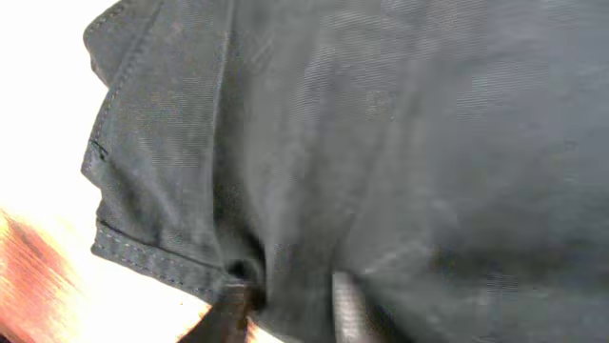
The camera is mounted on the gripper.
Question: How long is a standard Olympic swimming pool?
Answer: A standard Olympic swimming pool is 50 metres long.

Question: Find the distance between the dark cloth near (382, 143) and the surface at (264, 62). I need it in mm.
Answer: 50 mm

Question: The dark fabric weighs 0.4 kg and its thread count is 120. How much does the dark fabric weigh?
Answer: The dark fabric weighs 0.4 kg.

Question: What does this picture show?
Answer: It shows a close-up of a dark, stitched piece of fabric lying folded on a bright surface.

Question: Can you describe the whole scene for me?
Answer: A dark grey or black piece of fabric with stitched edges and soft folds fills most of the view. It lies on a very bright surface, and a reddish-brown patch with a wood-like look shows in the lower left corner. Some blurry dark shapes are at the bottom edge, and the image is soft overall.

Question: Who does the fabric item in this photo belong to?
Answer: The photo doesn't show who owns it, so I can't tell.

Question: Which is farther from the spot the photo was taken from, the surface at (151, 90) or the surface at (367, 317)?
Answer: the surface at (151, 90)

